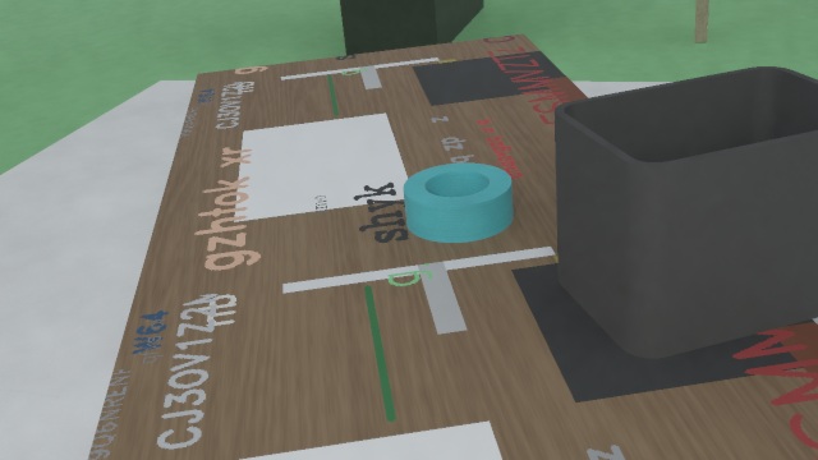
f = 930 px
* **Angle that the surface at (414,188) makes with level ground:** 0°
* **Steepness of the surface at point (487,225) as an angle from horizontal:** 90°
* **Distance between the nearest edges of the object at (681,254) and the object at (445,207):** 4.8 cm
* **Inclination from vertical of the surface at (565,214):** 0°
